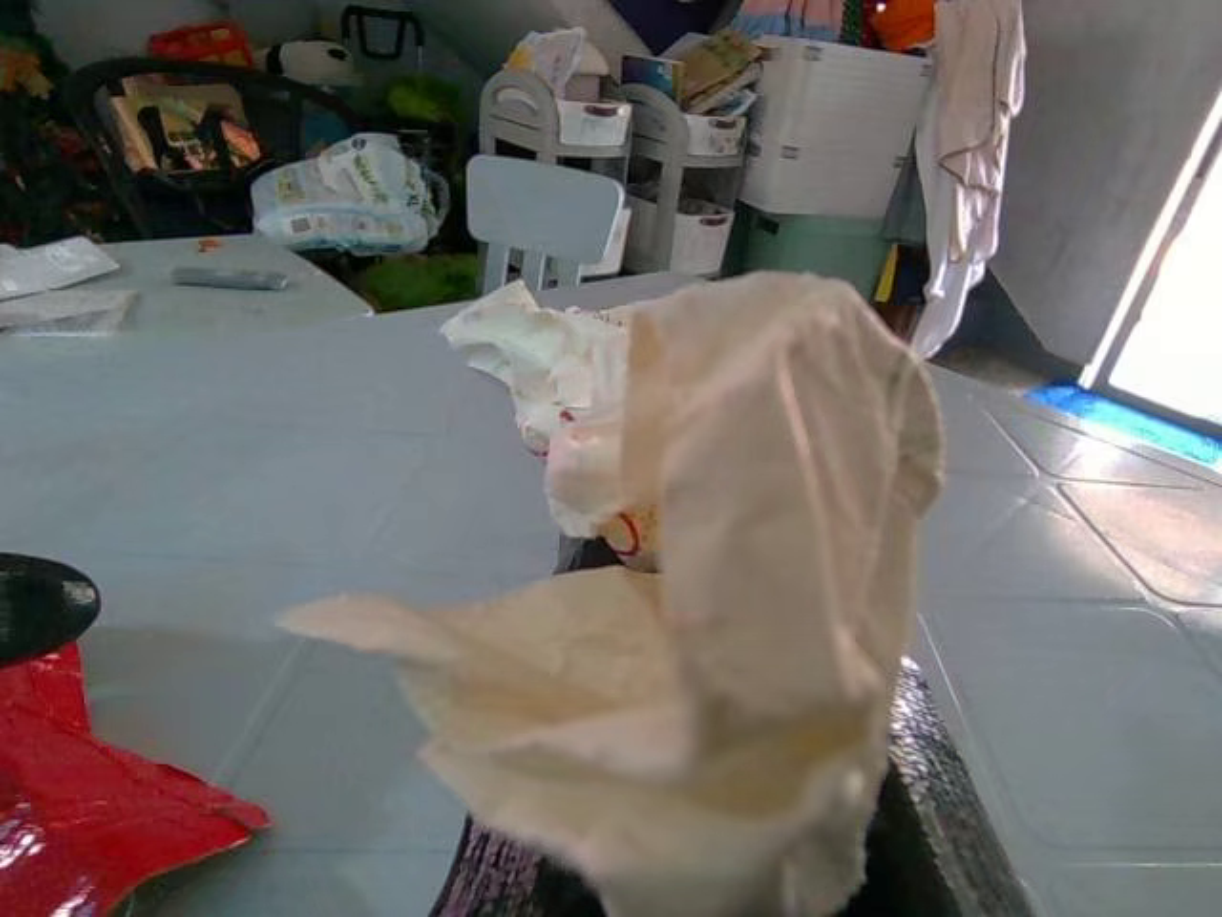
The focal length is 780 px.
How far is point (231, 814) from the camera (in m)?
0.18
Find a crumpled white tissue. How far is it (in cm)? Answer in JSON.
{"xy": [707, 575], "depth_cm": 6.7}
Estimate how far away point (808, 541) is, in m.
0.07
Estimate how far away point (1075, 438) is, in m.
0.50
